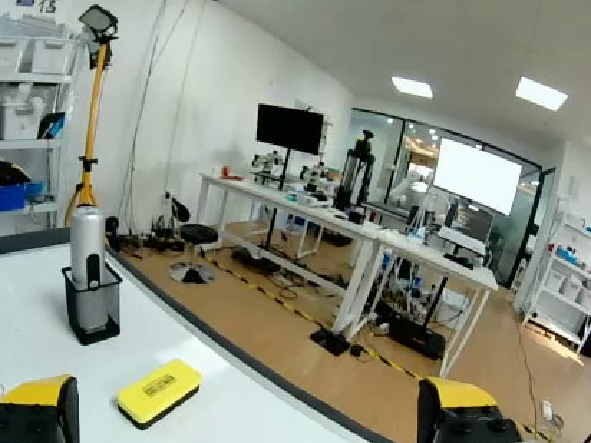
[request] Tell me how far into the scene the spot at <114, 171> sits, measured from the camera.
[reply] Estimated at 2.288 m.
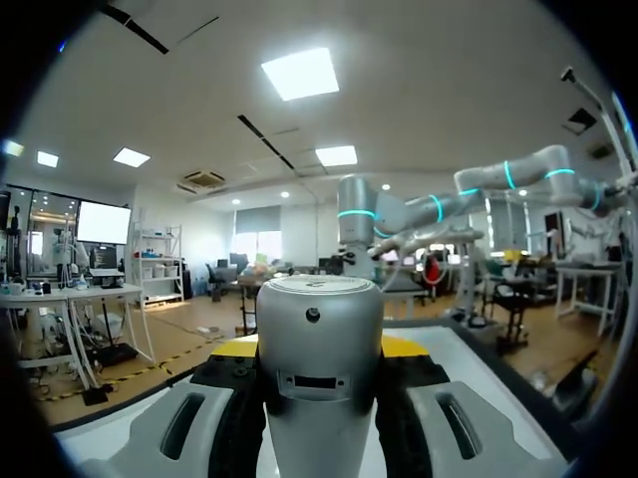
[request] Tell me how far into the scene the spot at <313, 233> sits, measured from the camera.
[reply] Estimated at 5.273 m.
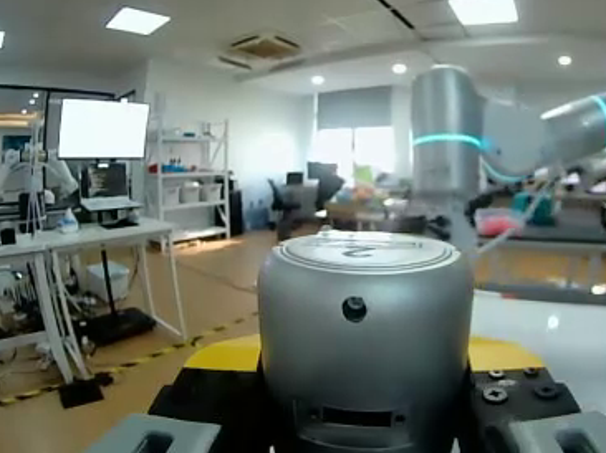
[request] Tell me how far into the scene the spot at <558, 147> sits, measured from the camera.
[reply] Estimated at 0.429 m.
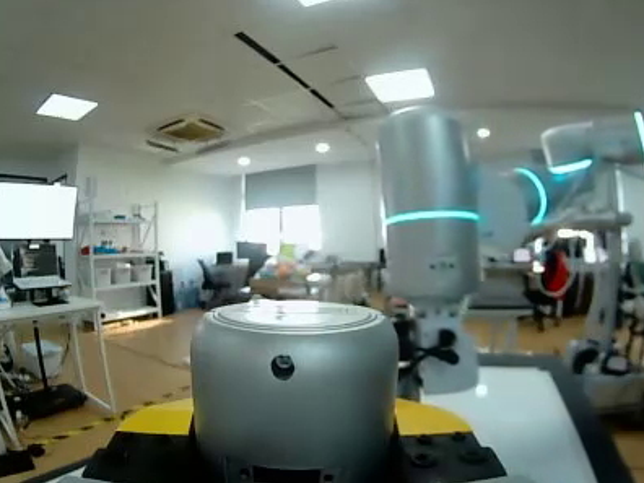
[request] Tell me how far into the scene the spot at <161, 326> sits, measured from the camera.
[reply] Estimated at 4.119 m.
